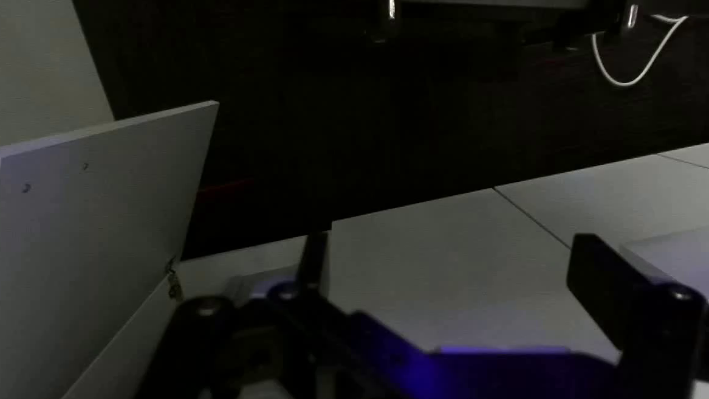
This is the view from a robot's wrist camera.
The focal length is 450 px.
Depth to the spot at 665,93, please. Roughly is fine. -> Approx. 1189 mm.
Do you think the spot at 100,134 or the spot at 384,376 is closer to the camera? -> The spot at 384,376.
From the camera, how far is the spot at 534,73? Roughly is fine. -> Approx. 1168 mm.
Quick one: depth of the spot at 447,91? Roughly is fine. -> Approx. 1175 mm.
